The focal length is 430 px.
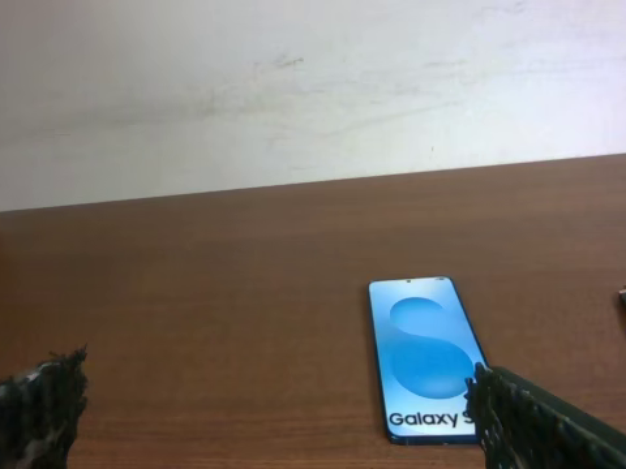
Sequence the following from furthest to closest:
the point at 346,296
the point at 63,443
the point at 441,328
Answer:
the point at 346,296 → the point at 441,328 → the point at 63,443

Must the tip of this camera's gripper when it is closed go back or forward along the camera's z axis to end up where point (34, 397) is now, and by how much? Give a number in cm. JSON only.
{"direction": "back", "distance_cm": 1.8}

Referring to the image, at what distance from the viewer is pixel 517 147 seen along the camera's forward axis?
60.4 cm

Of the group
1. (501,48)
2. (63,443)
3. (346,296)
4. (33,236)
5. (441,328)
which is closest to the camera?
(63,443)

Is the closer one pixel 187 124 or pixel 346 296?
pixel 346 296

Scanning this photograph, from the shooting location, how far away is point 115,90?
1.891 feet

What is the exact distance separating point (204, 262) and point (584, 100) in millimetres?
527

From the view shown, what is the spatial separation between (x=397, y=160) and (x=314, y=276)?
270 millimetres

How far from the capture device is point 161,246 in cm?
51.4

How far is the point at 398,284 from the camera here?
38.7cm

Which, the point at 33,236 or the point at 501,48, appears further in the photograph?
the point at 33,236

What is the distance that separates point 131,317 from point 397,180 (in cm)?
39.3

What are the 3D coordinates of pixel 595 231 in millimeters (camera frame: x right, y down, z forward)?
(284, -3, 445)

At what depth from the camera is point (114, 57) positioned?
555 millimetres

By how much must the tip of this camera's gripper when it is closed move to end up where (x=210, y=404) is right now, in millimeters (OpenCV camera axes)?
(-67, 90, 207)

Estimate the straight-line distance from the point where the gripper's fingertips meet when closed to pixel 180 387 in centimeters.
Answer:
25.5

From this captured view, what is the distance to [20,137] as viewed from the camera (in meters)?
0.614

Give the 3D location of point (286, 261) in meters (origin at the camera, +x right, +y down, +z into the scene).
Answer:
(-0.030, 0.029, 0.458)

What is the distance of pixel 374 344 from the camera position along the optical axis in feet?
1.108

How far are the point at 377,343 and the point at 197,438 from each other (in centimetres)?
14.7

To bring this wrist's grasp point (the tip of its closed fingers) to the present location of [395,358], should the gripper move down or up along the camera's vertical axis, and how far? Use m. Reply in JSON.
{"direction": "down", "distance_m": 0.057}

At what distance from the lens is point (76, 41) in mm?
545

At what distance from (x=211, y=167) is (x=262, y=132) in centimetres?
9.6

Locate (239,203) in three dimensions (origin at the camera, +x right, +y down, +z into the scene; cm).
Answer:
(-10.5, -4.3, 59.6)

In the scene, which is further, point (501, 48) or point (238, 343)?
point (501, 48)

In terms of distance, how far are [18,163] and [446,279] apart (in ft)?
2.140

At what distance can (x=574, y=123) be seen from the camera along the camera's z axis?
23.04 inches
